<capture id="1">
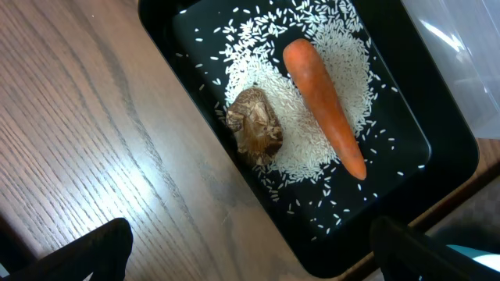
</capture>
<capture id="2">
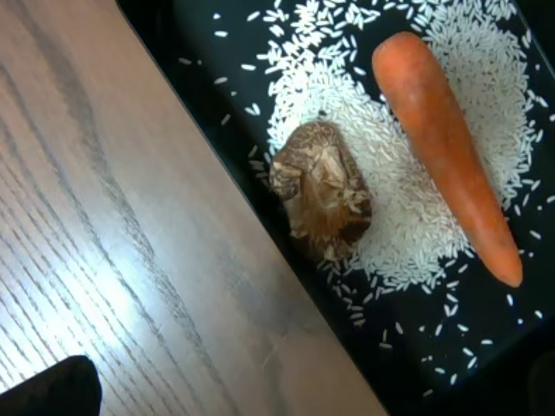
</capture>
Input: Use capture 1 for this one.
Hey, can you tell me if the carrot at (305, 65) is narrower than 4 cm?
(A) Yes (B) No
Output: A
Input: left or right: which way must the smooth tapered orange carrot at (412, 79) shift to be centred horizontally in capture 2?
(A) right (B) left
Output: B
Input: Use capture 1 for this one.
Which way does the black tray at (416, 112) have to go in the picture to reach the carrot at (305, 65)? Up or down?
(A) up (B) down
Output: A
